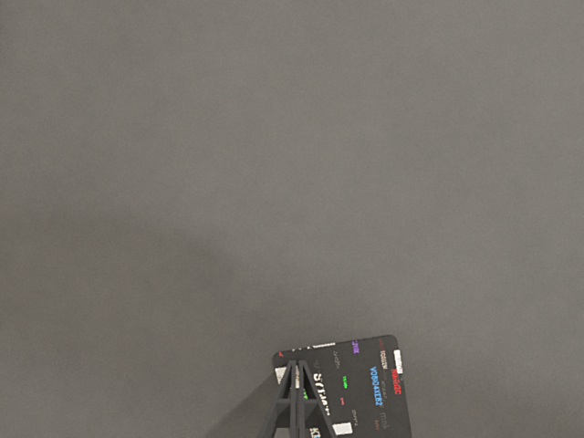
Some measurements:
> Would you need to slide right to line up with the card at <355, 386>? Answer yes or no.
Yes.
> wrist view, how much up or down to line the jaws with the card at <355, 386>? A rough figure will do. Answer in a sentence.
The end-effector-frame vertical offset from the gripper line to the card at <355, 386> comes out to 9 mm down.
> Tell me the end-effector-frame translation to the surface at <41, 386>. A rough figure will do. Answer in a sentence.
The fingertips will meet the surface at <41, 386> after a gripper-frame move of 120 mm to the left, 15 mm down and 6 mm forward.
> Which way should I jog the tool to line it up with the surface at <79, 336>, left or right? Answer in a sentence.
Relative to the end effector, the surface at <79, 336> falls on the left.
> Is the surface at <38, 367> on the left or right of the gripper as seen in the photo? Answer in a sentence.
Relative to my fingers, the surface at <38, 367> is on my left.
> Determine, in the wrist camera frame, whether the TCP must shift up or down to point straight at the surface at <79, 336>. Answer in a sentence.
In the wrist camera image, pointing straight at the surface at <79, 336> requires the gripper to move up.
